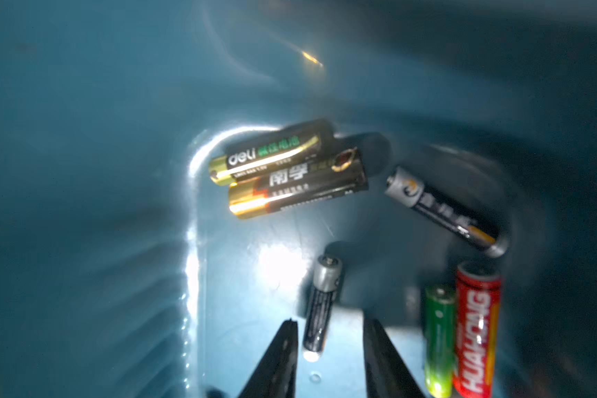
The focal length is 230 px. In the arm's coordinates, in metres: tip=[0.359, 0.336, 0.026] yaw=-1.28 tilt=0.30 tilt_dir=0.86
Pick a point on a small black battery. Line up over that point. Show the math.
Small black battery: pixel (322, 303)
Going straight down, the gripper lands at: (332, 327)
Offset right in the picture ≈ -0.004 m
Offset up in the picture ≈ 0.013 m
Picture right, in the arm's axes = (cos(yaw), sin(yaw)) = (cos(-1.28), sin(-1.28)) = (0.287, -0.958)
Picture up, in the arm's axes = (-sin(yaw), cos(yaw)) = (0.958, 0.287)
Move = offset right * picture right + offset up * picture up = -0.004 * (0.287, -0.958) + 0.013 * (0.958, 0.287) = (0.011, 0.008) m
Goal = tip + move = (0.359, 0.336) + (0.011, 0.008) = (0.370, 0.344) m
Length of the move = sqrt(0.011^2 + 0.008^2) = 0.014 m
Lined up already (within 0.02 m)? 0.014 < 0.02, so yes
